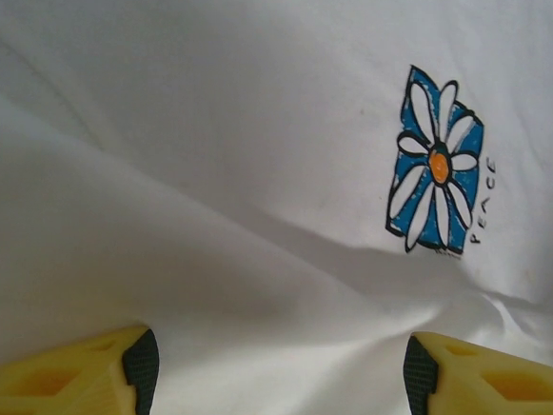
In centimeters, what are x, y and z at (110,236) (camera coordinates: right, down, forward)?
(-4.4, 0.8, 10.0)

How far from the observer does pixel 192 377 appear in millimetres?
113

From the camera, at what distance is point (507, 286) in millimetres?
233

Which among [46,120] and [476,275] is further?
[476,275]

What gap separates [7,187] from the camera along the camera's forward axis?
0.09 metres

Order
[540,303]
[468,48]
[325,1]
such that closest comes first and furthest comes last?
[325,1] → [468,48] → [540,303]

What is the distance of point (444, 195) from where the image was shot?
0.19 meters

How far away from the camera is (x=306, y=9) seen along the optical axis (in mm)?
134

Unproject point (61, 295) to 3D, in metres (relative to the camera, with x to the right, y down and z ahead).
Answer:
(-0.055, 0.022, 0.095)

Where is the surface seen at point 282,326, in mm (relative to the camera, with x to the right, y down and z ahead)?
(2, 42, 130)

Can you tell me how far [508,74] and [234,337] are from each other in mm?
218

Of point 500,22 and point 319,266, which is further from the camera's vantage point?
point 500,22

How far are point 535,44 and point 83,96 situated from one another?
0.27 metres

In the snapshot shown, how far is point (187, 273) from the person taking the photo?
11.1cm

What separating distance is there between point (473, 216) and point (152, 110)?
0.584 feet

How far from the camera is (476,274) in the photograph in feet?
0.69

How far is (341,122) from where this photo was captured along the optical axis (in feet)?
0.48

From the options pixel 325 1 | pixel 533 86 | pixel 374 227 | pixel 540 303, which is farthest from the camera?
pixel 540 303

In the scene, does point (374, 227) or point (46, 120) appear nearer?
point (46, 120)

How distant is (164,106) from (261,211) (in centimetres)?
4.5

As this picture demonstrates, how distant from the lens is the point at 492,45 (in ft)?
0.68

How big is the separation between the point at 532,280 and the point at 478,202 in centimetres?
9.6

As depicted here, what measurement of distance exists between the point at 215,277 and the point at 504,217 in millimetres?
193
